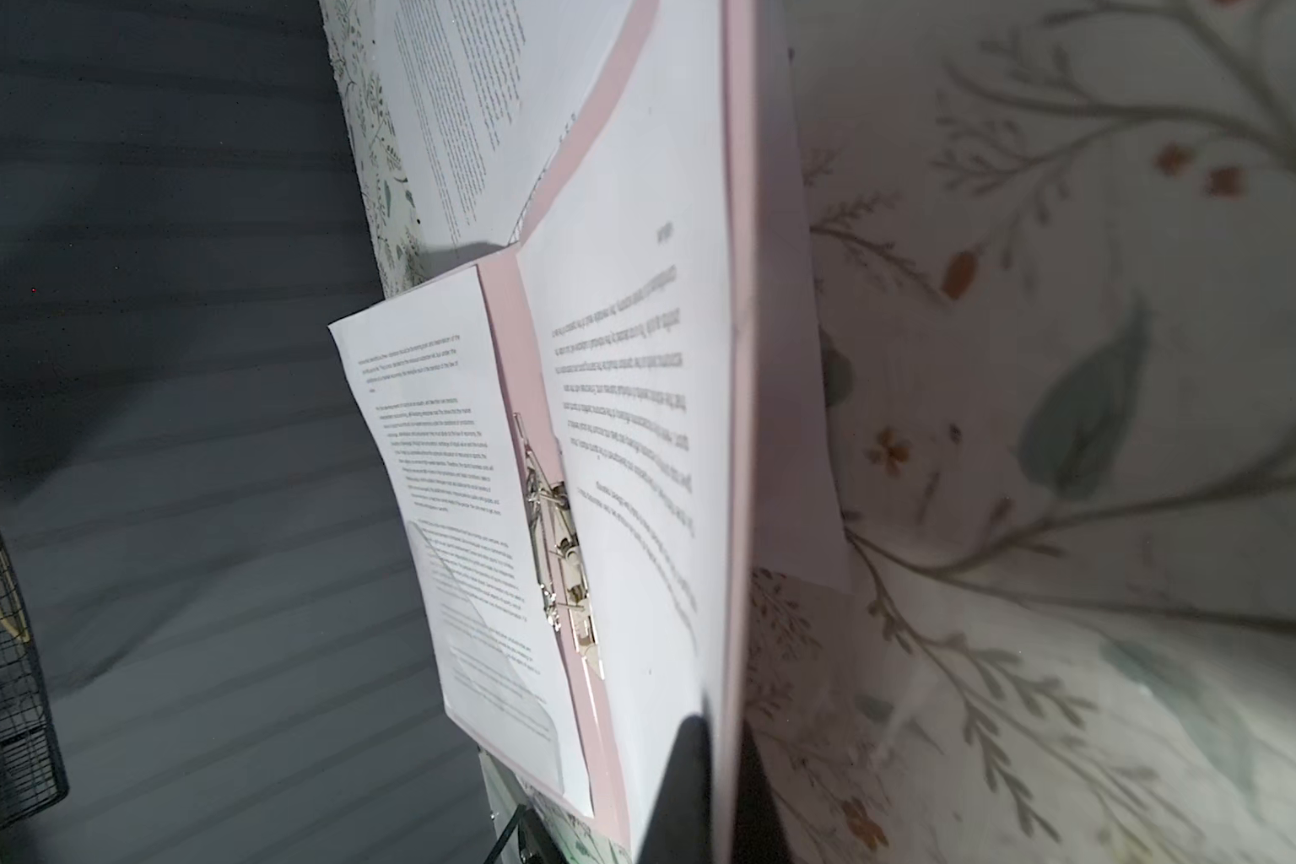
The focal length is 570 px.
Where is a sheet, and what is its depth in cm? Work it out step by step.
Location: (418, 348)
Edge pixels: (402, 294), (551, 789)
Apparent span = √((551 − 402)² + (789 − 294)²) = 517 px
True span ≈ 25.6 cm
Depth = focal length × true span / apparent span = 570 × 25.6 / 517 = 28.2 cm
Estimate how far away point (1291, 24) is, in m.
0.067
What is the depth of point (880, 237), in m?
0.115
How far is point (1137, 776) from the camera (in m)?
0.097
